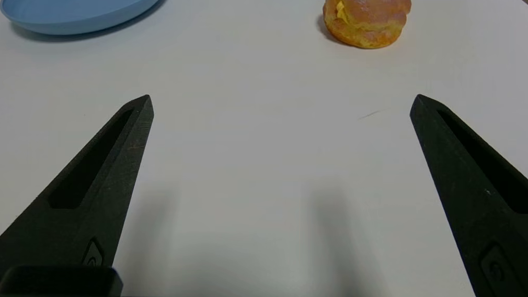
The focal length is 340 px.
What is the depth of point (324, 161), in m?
0.23
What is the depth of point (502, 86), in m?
0.27
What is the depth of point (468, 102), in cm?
26.4
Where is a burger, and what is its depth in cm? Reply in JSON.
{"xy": [368, 8], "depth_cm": 29.8}
